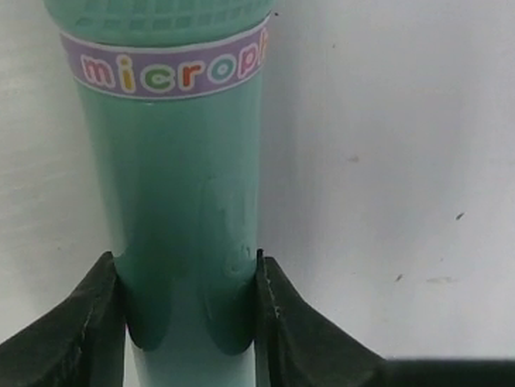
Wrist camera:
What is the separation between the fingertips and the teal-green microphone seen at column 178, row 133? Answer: Roughly 6.6 cm.
